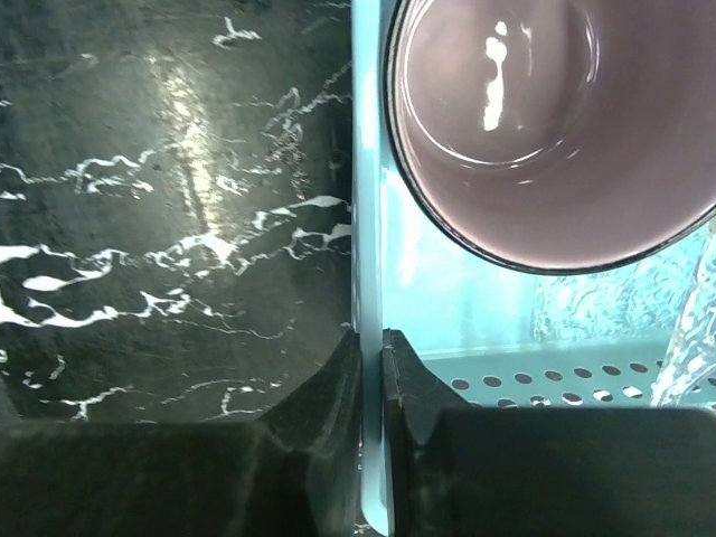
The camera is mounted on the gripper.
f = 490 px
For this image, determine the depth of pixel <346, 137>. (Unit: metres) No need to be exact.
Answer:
0.19 metres.
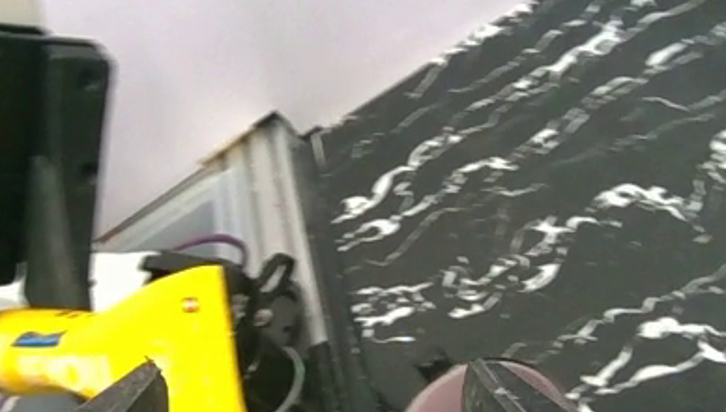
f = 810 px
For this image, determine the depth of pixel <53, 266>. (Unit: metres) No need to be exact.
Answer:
0.27 metres.
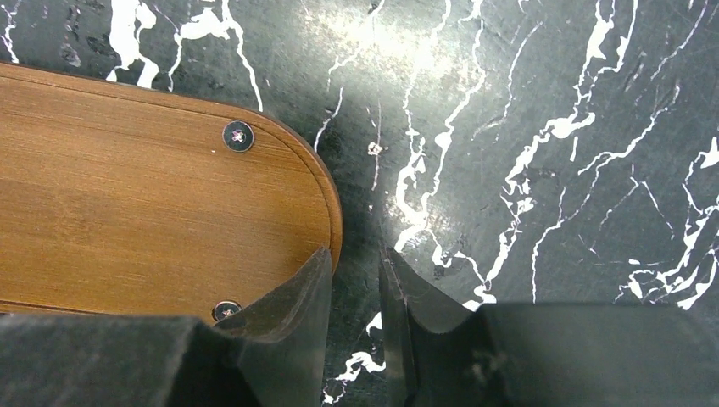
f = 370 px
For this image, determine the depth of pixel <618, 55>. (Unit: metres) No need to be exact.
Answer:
0.16 metres.
